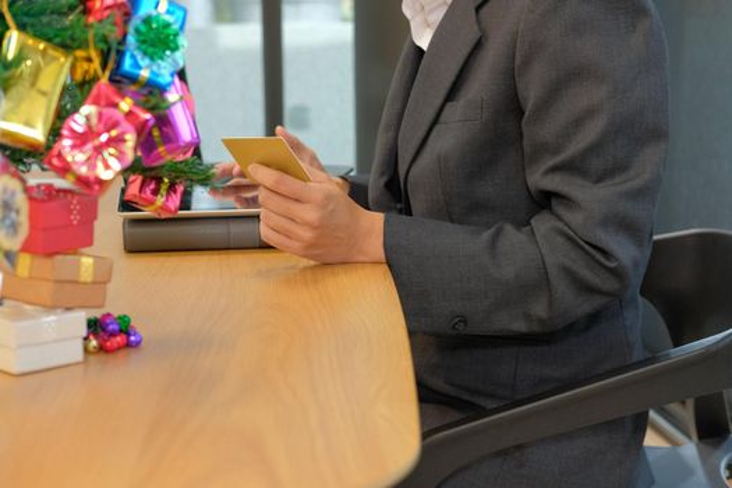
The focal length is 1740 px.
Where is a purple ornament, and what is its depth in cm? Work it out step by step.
Position in the image: (172, 130)
Endpoints: (158, 165), (187, 87)
Size in the image = sqrt((187 - 158)^2 + (165 - 87)^2) = 83 px
Actual size: about 6.6 cm
Distance = focal length * actual size / size in the image = 1740 * 6.6 / 83 = 138.4 cm
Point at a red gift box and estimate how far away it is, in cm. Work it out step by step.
Position in the image: (59, 220)
Endpoints: (23, 244), (96, 202)
Size in the image = sqrt((96 - 23)^2 + (244 - 202)^2) = 84 px
Actual size: about 6.6 cm
Distance = focal length * actual size / size in the image = 1740 * 6.6 / 84 = 136.7 cm
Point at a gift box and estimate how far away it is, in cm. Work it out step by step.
Position in the image: (64, 268)
Endpoints: (16, 265), (110, 271)
Size in the image = sqrt((110 - 16)^2 + (271 - 265)^2) = 94 px
Actual size: about 7.5 cm
Distance = focal length * actual size / size in the image = 1740 * 7.5 / 94 = 138.8 cm
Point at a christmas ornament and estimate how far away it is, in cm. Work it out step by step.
Position in the image: (92, 148)
Endpoints: (63, 176), (123, 117)
Size in the image = sqrt((123 - 63)^2 + (176 - 117)^2) = 84 px
Actual size: about 6.4 cm
Distance = focal length * actual size / size in the image = 1740 * 6.4 / 84 = 132.6 cm
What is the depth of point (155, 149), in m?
1.386
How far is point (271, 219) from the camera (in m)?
1.725
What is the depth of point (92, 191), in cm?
135.0
